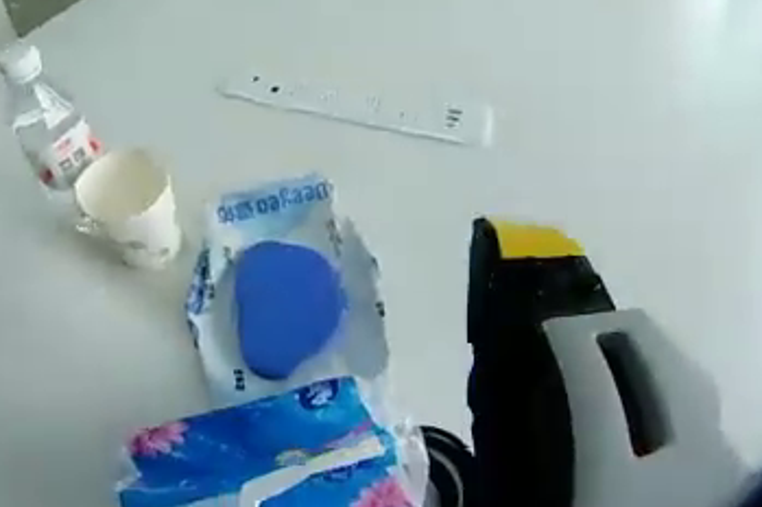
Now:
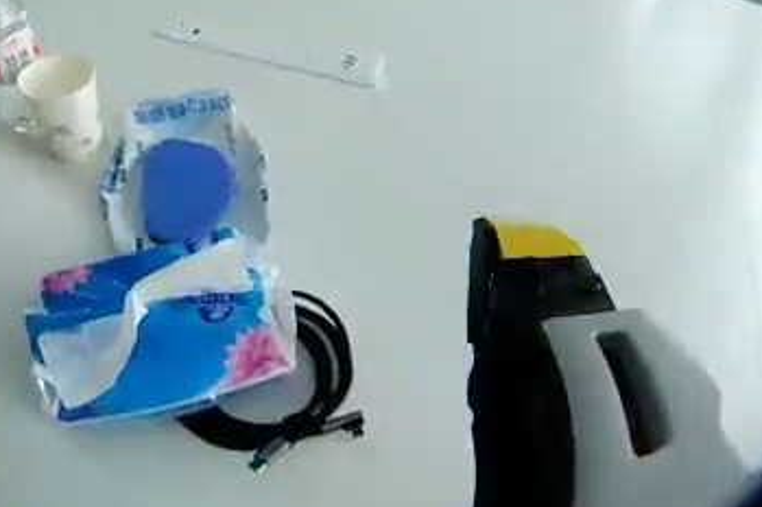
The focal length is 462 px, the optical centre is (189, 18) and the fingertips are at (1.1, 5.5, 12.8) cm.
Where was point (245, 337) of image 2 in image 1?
[370, 491]
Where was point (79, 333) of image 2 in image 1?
out of view
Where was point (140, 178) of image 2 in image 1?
[232, 292]
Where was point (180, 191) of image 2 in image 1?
[281, 310]
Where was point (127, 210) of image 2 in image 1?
[220, 333]
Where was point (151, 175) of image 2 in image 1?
[245, 290]
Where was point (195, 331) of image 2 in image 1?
[315, 494]
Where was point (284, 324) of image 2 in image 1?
[414, 474]
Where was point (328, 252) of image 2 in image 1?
[449, 364]
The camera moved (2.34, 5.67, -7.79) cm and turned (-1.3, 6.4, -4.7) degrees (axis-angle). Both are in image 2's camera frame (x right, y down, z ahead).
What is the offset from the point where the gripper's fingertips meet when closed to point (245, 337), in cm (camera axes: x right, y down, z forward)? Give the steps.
Match in image 1: (370, 491)
Lens distortion: too large to triangulate
Estimated depth ≈ 20.7 cm
Right of the camera ≈ 3.0 cm
Down from the camera ≈ 17.4 cm
Offset = (right, down, depth) - fingertips = (3.0, 17.4, 20.7) - (1.1, 5.5, 12.8) = (1.9, 11.9, 7.9) cm
Between the fingers? no
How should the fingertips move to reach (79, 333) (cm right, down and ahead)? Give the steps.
Match in image 1: out of view, so can't triangulate
Estimated depth ≈ 19.5 cm
Right of the camera ≈ -5.7 cm
Down from the camera ≈ 16.4 cm
Offset = (right, down, depth) - fingertips = (-5.7, 16.4, 19.5) - (1.1, 5.5, 12.8) = (-6.8, 10.9, 6.7) cm
Between the fingers? no
